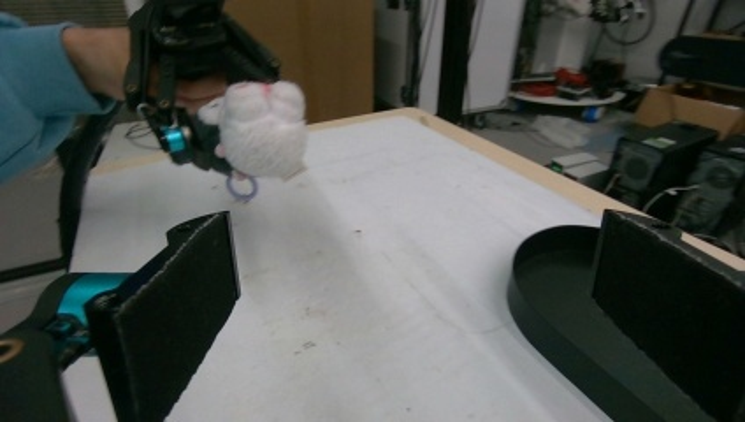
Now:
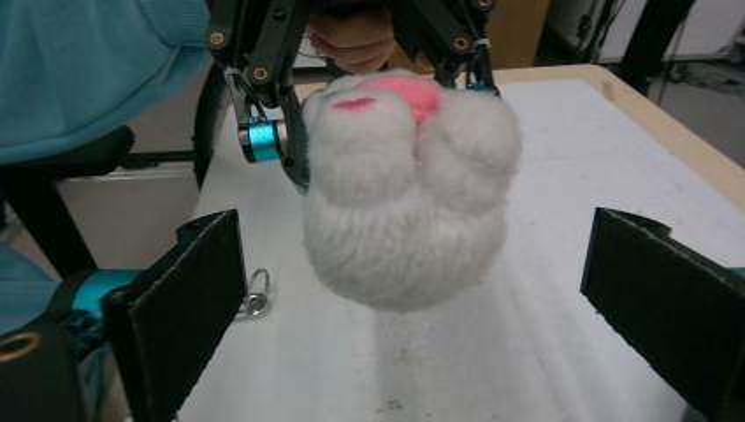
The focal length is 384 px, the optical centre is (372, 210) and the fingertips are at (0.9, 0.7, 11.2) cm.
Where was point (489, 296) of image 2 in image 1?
[366, 258]
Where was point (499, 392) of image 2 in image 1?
[388, 312]
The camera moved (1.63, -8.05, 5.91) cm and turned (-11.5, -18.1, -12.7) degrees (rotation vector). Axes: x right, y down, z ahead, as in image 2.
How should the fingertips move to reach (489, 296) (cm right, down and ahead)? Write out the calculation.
Match in image 1: (366, 258)
Lens distortion: small
Corrected for the turn = (366, 258) rotated by (11.5, 18.1, 12.7) degrees = (488, 192)
Parallax in y = 192 - 296 = -104 px
Pixels from centre = 192 - 210 = -18 px
Depth = (focal length * move down - pixels from centre * move ahead) / parallax = (384 * (-8.05) - (-18) * 5.91) / (-104) = (-3091.2 - (-106.38)) / (-104) = -2984.82 / (-104) = 28.7 cm
Right of the camera = (x - centre x) * depth / focal length = (489 - 372) * 28.7 / 384 = 8.7 cm
Down from the camera = (y - centre y) * depth / focal length = (296 - 210) * 28.7 / 384 = 6.4 cm
Offset = (right, down, depth) - fingertips = (8.7, 6.4, 28.7) - (0.9, 0.7, 11.2) = (7.8, 5.7, 17.5) cm
Is that point where the fingertips would close? no
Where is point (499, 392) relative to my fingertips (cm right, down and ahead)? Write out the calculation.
Match in image 1: (388, 312)
Lens distortion: small
Corrected for the turn = (388, 312) rotated by (11.5, 18.1, 12.7) degrees = (497, 251)
Parallax in y = 251 - 392 = -141 px
Pixels from centre = 251 - 210 = 41 px
Depth = (focal length * move down - pixels from centre * move ahead) / parallax = (384 * (-8.05) - 41 * 5.91) / (-141) = (-3091.2 - 242.31) / (-141) = -3333.51 / (-141) = 23.6 cm
Right of the camera = (x - centre x) * depth / focal length = (499 - 372) * 23.6 / 384 = 7.8 cm
Down from the camera = (y - centre y) * depth / focal length = (392 - 210) * 23.6 / 384 = 11.2 cm
Offset = (right, down, depth) - fingertips = (7.8, 11.2, 23.6) - (0.9, 0.7, 11.2) = (6.9, 10.5, 12.4) cm
Is that point where the fingertips would close? no
